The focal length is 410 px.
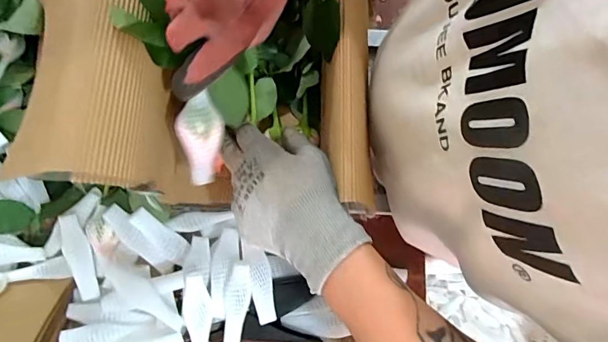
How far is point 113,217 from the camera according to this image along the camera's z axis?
41.5cm

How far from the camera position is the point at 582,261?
15.7cm

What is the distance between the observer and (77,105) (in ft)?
1.021

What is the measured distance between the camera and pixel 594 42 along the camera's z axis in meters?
0.137

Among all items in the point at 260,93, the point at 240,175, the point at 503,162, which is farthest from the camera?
the point at 260,93

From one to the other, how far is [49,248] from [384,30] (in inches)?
17.52

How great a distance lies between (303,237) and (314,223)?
0.012m

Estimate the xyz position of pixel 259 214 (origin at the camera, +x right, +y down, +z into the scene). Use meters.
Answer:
(-0.034, 0.033, 0.312)

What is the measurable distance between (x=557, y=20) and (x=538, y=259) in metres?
0.099

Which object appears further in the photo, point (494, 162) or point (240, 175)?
point (240, 175)

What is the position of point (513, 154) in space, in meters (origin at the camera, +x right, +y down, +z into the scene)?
(0.089, -0.007, 0.173)

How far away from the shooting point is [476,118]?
0.646 ft

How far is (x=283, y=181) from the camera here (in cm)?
30.7

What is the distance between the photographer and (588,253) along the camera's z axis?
0.153m

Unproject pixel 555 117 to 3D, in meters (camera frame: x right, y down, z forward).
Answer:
(0.095, -0.020, 0.153)

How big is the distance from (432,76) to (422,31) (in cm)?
4.1

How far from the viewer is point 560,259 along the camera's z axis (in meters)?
0.166

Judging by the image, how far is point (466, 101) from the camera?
208 mm

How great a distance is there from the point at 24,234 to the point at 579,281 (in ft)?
1.685

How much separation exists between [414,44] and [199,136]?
17.3 cm

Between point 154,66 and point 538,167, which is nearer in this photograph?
point 538,167

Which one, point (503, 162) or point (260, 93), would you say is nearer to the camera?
point (503, 162)

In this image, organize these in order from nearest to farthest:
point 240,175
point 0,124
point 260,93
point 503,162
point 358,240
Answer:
point 503,162, point 358,240, point 240,175, point 260,93, point 0,124
